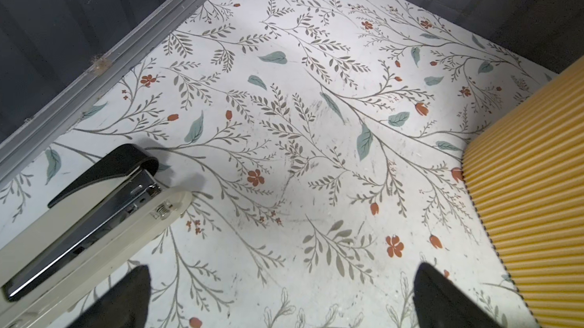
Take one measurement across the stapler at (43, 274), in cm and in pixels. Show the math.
True size ~ 5.3 cm
Edges: (14, 238), (70, 307)
Size in the image = sqrt((70 - 14)**2 + (307 - 238)**2) = 89 px
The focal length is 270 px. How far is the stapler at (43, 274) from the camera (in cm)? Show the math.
Depth = focal length * true size / size in the image = 270 * 5.3 / 89 = 16.1 cm
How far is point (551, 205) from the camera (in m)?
0.19
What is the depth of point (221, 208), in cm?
21.5
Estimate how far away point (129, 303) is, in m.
0.08
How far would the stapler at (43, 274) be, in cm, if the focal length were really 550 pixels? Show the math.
Depth = focal length * true size / size in the image = 550 * 5.3 / 89 = 32.8 cm
